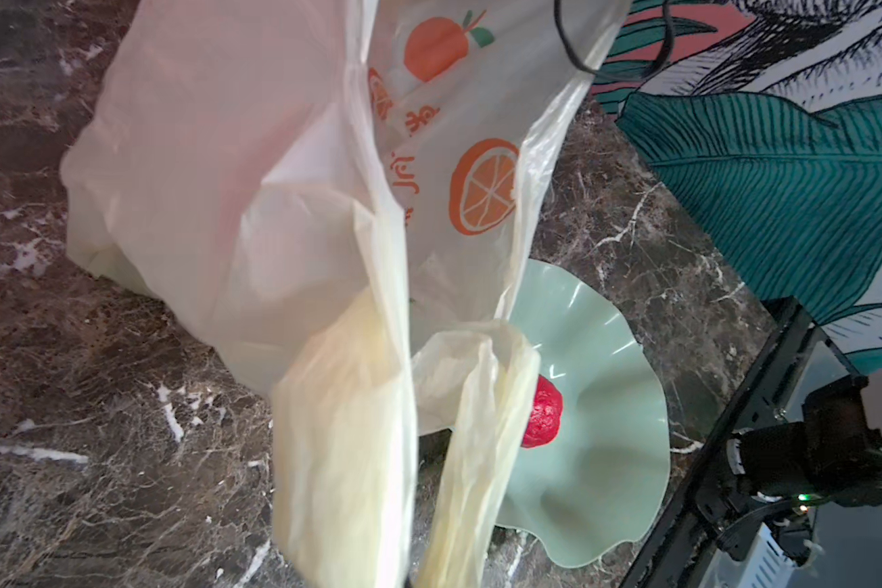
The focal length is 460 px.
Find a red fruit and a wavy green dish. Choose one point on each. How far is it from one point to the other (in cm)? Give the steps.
Red fruit: at (547, 407), depth: about 35.1 cm
Wavy green dish: at (588, 486), depth: about 38.1 cm
Offset across the image: about 8.1 cm
Depth offset = 38.1 - 35.1 = 3.0 cm
Total distance = sqrt(offset across the image^2 + depth offset^2) = sqrt(8.1^2 + 3.0^2) = 8.6 cm
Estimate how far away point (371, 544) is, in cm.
7.3
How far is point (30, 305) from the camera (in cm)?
30.8
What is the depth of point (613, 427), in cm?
40.2
